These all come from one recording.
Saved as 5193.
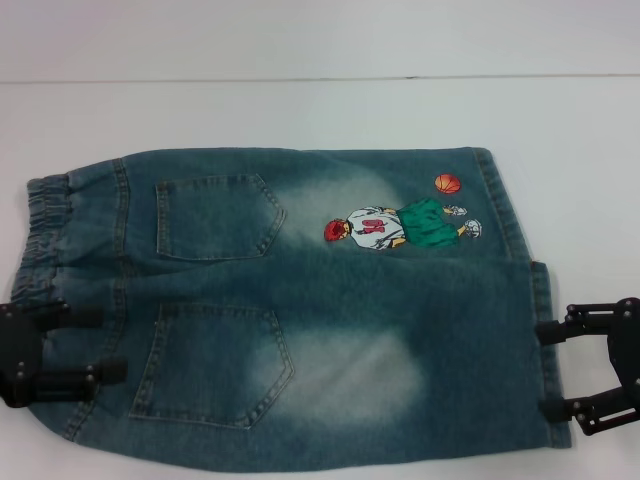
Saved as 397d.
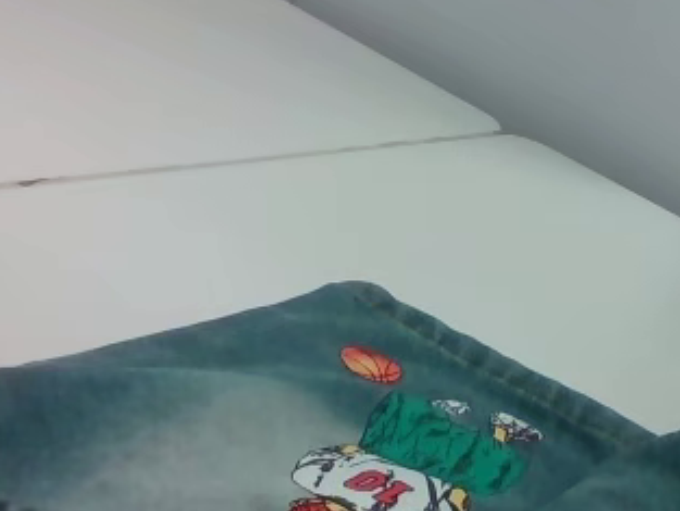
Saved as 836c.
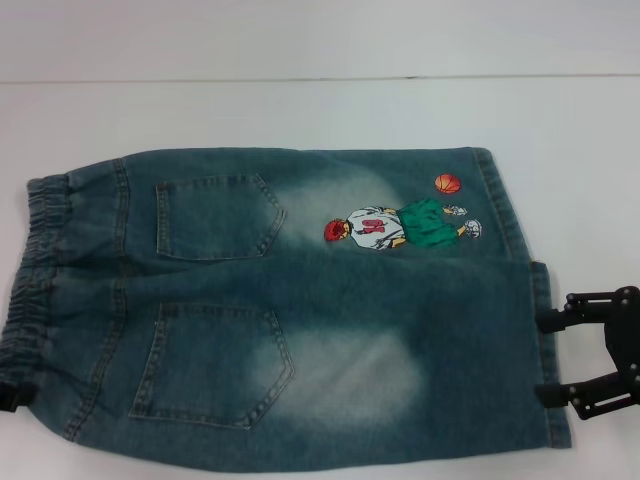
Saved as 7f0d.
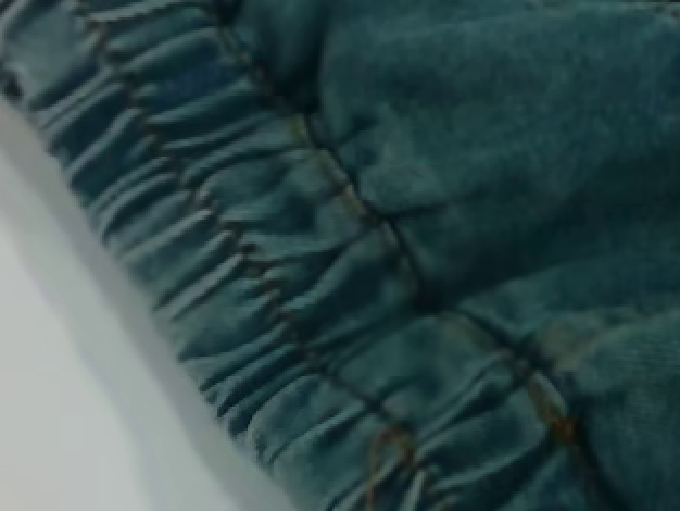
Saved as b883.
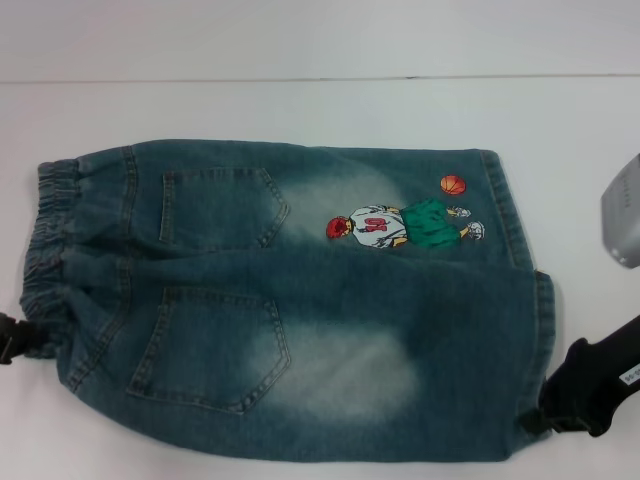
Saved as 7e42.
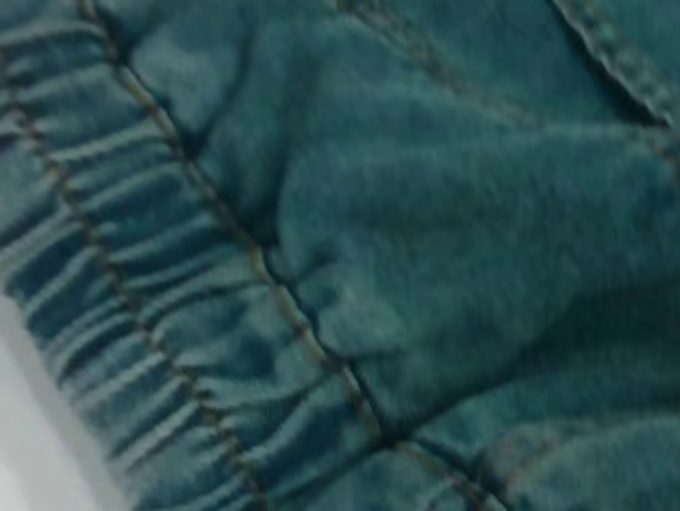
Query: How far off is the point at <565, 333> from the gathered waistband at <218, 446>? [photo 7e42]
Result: 68 mm
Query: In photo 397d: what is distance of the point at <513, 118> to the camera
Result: 1034 mm
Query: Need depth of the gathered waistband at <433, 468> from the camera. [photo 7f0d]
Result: 228 mm
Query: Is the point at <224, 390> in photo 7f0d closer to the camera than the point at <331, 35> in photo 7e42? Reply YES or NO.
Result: YES
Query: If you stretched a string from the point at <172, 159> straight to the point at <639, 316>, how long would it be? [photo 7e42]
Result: 97 mm
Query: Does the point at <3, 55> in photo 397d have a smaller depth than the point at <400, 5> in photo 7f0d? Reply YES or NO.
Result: NO
